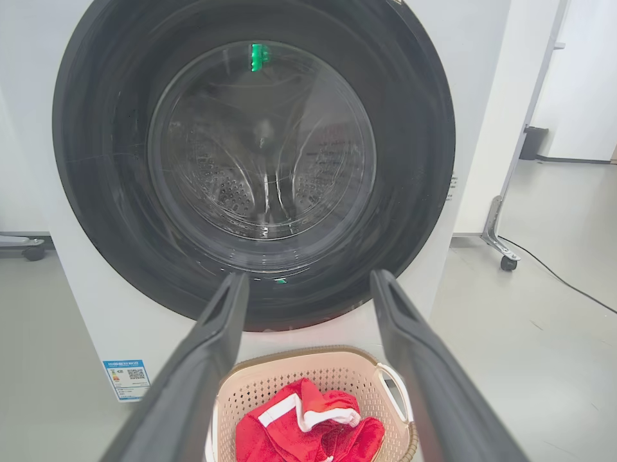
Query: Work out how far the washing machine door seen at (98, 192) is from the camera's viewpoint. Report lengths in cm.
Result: roughly 29.7 cm
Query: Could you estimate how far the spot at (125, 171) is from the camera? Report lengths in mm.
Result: roughly 307 mm
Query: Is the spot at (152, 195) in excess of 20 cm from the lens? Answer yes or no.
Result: yes
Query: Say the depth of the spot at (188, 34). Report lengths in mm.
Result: roughly 273 mm
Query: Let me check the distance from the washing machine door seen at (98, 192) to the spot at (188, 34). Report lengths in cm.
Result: roughly 17.0 cm
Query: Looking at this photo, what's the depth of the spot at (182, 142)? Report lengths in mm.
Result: roughly 339 mm
